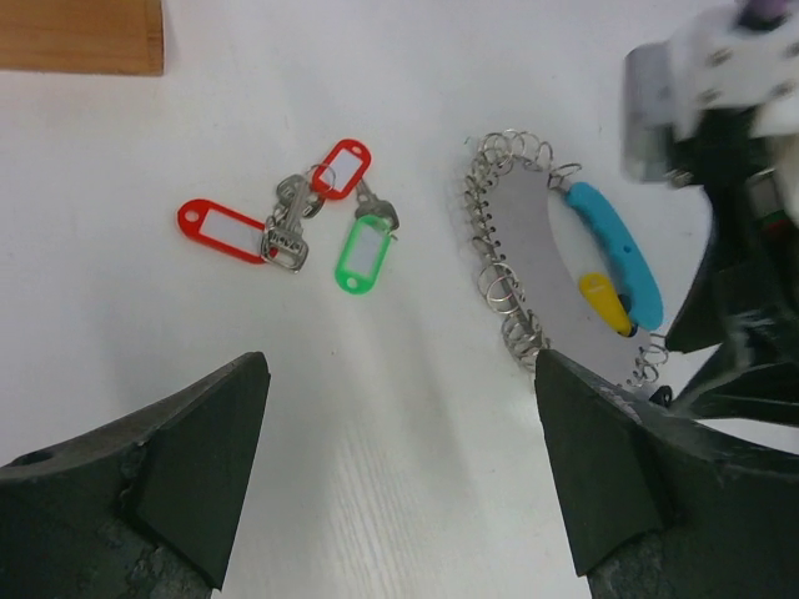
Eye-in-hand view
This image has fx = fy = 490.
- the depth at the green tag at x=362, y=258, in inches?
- 10.4 in or so.
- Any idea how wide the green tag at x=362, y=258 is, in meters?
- 0.021 m
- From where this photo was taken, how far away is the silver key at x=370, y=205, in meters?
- I'd say 0.278 m.
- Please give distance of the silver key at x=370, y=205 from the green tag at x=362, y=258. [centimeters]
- Around 3.5 cm, point to point.
